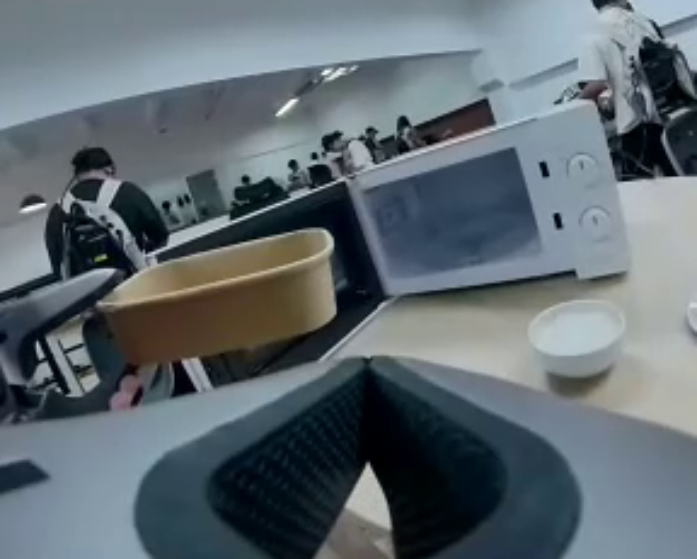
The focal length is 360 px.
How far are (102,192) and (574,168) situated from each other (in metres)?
1.71

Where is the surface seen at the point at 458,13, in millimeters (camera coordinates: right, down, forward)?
(1518, -3582, 3961)

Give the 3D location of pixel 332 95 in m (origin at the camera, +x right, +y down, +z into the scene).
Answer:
(-0.255, -2.554, 4.685)

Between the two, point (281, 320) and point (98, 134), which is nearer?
point (281, 320)

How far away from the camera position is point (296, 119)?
473.6 cm

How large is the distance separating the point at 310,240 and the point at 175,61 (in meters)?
3.12

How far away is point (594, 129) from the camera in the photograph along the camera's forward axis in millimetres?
367

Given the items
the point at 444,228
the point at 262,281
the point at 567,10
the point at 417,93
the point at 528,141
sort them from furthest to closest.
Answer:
the point at 417,93, the point at 567,10, the point at 444,228, the point at 528,141, the point at 262,281

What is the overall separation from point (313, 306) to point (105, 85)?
3.12 m

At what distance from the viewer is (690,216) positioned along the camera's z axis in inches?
18.69

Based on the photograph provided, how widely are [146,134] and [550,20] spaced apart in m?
5.30

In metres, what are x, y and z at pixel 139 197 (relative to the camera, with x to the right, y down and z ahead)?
(-0.954, -0.326, 1.527)

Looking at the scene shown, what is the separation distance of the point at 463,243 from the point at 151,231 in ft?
4.84

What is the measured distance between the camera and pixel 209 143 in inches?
169.46

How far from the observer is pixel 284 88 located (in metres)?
4.53

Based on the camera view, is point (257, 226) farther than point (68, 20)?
No

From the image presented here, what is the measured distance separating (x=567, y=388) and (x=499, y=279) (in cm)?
25.6

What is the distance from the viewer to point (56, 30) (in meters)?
2.00

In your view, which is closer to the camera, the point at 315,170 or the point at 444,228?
the point at 444,228

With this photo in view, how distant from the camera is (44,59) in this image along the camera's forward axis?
2.01 metres

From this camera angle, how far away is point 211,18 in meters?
2.59

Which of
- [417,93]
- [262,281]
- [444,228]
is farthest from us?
[417,93]

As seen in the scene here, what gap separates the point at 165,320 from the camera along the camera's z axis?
0.22 m
